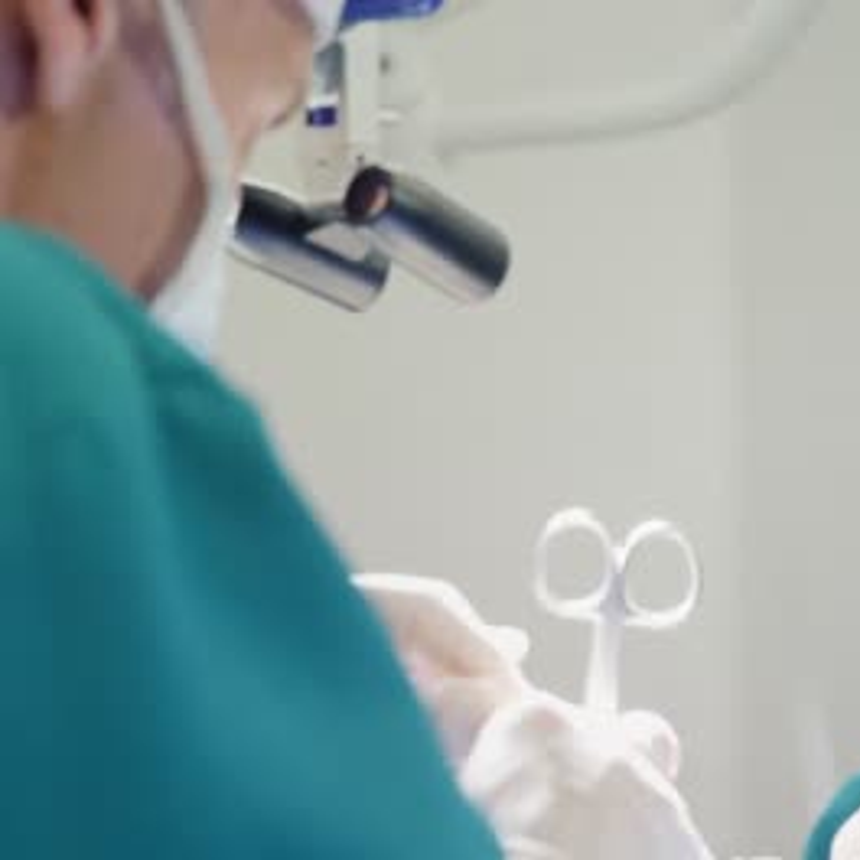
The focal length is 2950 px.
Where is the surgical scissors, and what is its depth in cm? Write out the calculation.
Pixel: (614, 594)
Endpoints: (607, 529), (610, 711)
Size in the image = sqrt((610 - 607)^2 + (711 - 529)^2) = 182 px
True size: about 7.7 cm
Distance from the camera = focal length * true size / size in the image = 2950 * 7.7 / 182 = 124.8 cm
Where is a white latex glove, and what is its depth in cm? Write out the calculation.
Pixel: (451, 653)
Endpoints: (389, 574), (490, 715)
Size in the image = sqrt((490 - 389)^2 + (715 - 574)^2) = 173 px
True size: about 6.6 cm
Distance from the camera = focal length * true size / size in the image = 2950 * 6.6 / 173 = 112.5 cm
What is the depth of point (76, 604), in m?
0.732
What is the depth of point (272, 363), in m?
1.605
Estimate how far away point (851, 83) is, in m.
1.756
